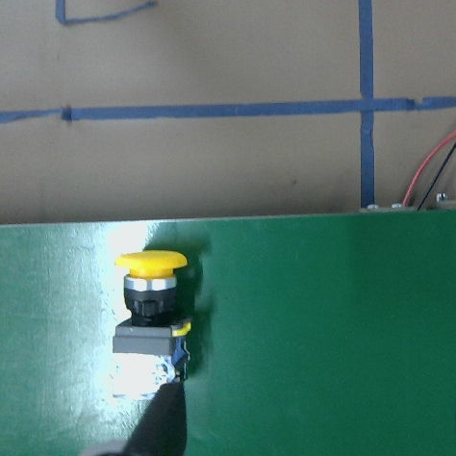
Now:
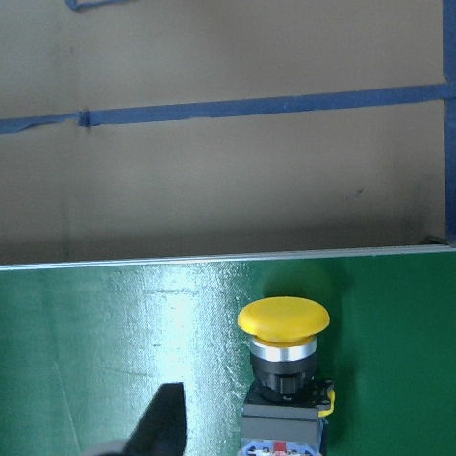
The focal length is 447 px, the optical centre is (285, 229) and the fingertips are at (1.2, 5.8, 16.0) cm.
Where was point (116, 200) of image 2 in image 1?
[88, 182]
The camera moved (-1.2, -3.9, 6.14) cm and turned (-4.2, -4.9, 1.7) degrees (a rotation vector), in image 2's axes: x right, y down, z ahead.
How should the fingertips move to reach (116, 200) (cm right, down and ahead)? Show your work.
In image 1: (88, 182)
Lens distortion: small
Corrected for the turn = (88, 182) rotated by (4.2, 4.9, -1.7) degrees = (129, 156)
Shift in y = 156 - 200 = -44 px
Pixels from centre = 156 - 229 = -73 px
Depth = (focal length * move down - pixels from centre * move ahead) / shift = (447 * (-3.9) - (-73) * 6.14) / (-44) = (-1743.3 - (-448.22)) / (-44) = -1295.08 / (-44) = 29.4 cm
Right of the camera = (x - centre x) * depth / focal length = (116 - 285) * 29.4 / 447 = -11.1 cm
Down from the camera = (y - centre y) * depth / focal length = (200 - 229) * 29.4 / 447 = -1.9 cm
Offset = (right, down, depth) - fingertips = (-11.1, -1.9, 29.4) - (1.2, 5.8, 16.0) = (-12.3, -7.7, 13.4) cm
If I closed now, would that point be between the fingertips? no
